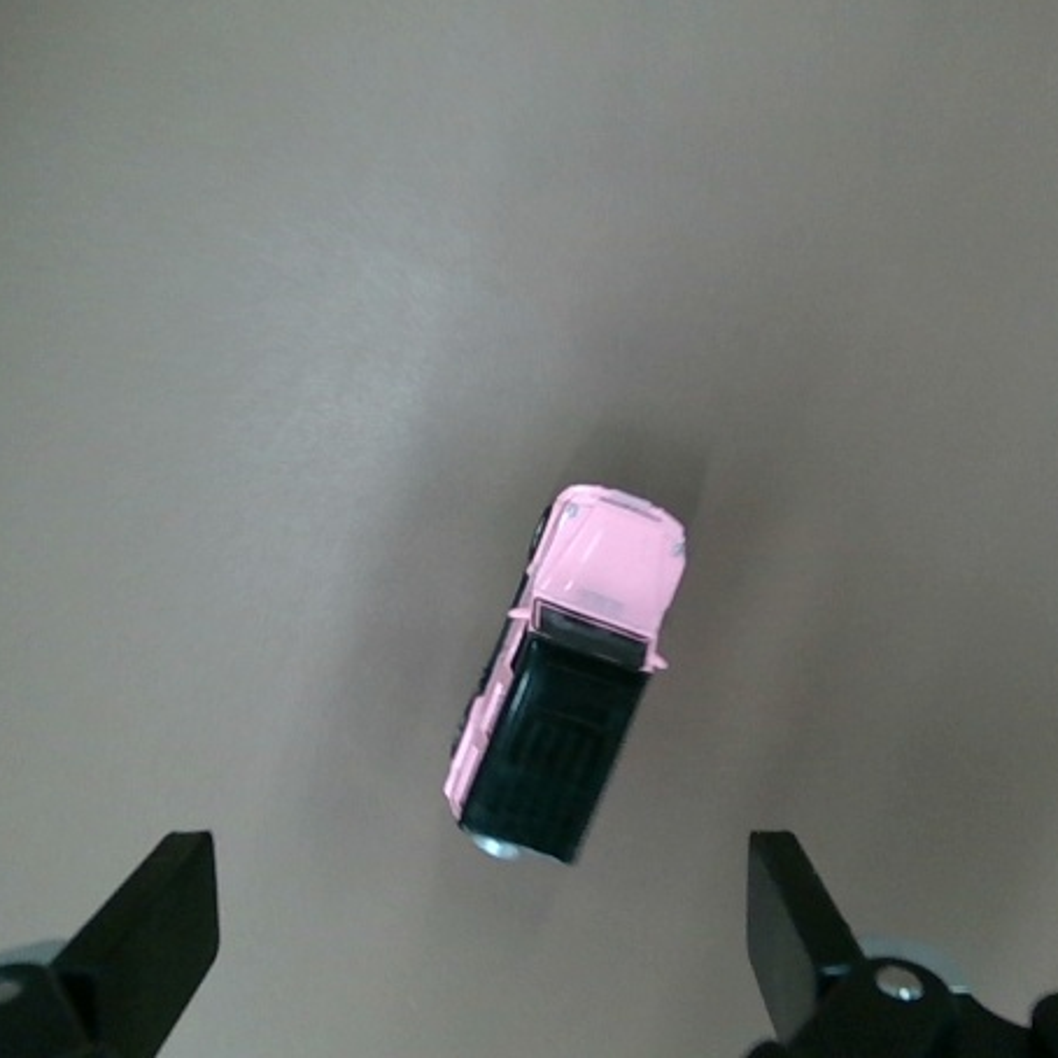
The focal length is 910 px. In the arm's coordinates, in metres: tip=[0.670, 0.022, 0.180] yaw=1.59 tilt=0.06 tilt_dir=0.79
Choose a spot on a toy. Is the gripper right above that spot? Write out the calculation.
Toy: pixel (572, 669)
Where the gripper would land: (493, 615)
Gap right in the image ≈ 0.025 m
Gap up in the image ≈ -0.001 m
Image right, in the arm's axes = (cos(yaw), sin(yaw)) = (cos(1.59), sin(1.59)) = (-0.019, 1.000)
Image up, in the arm's axes = (-sin(yaw), cos(yaw)) = (-1.000, -0.019)
Move = gap right · image right + gap up · image up = 0.025 · (-0.019, 1.000) + (-0.001) · (-1.000, -0.019) = (0.001, 0.025) m
Goal = tip + move = (0.670, 0.022) + (0.001, 0.025) = (0.671, 0.047) m
Distance to move = √(0.001² + 0.025²) = 0.025 m
Lined up (within 0.02 m)? 0.025 ≥ 0.02, so no
